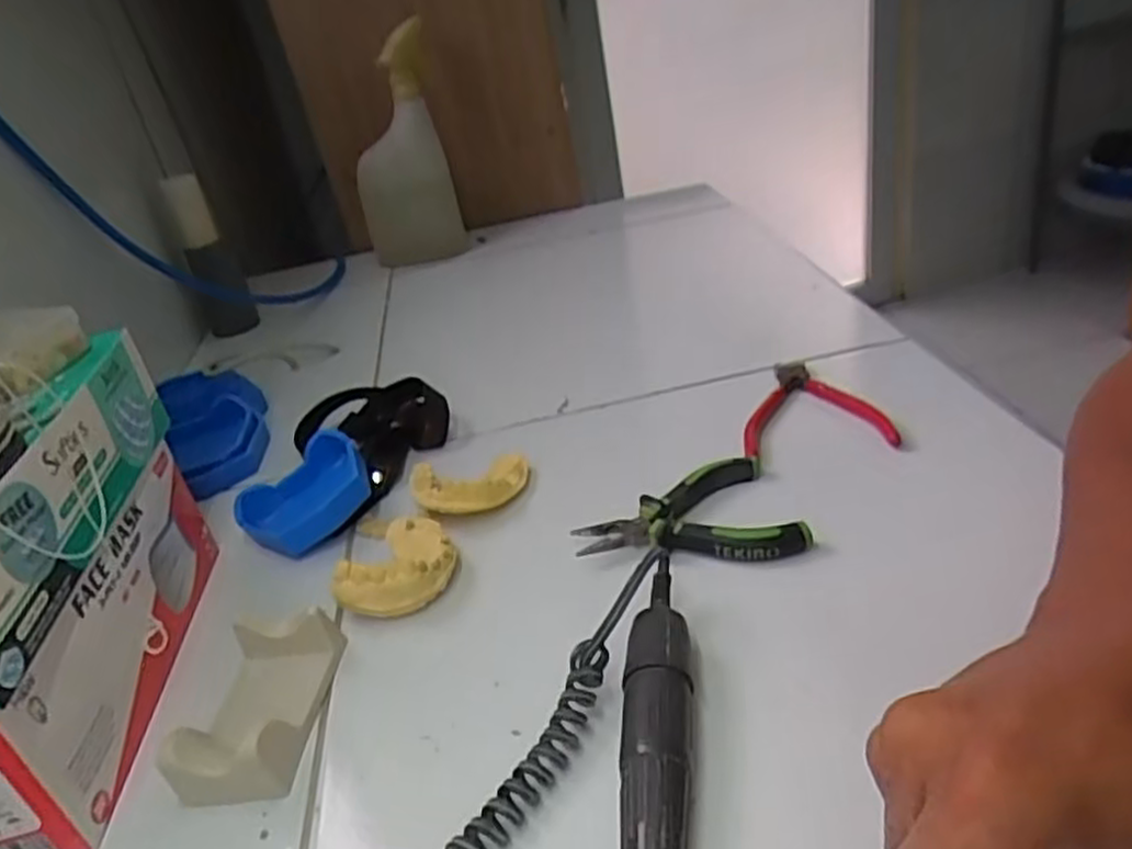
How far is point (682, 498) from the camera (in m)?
0.434
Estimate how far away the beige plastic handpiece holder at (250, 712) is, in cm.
36.6
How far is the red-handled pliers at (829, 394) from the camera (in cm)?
52.1
